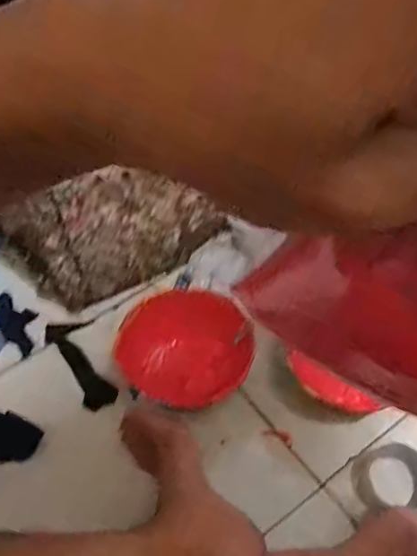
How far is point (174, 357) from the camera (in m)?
0.737
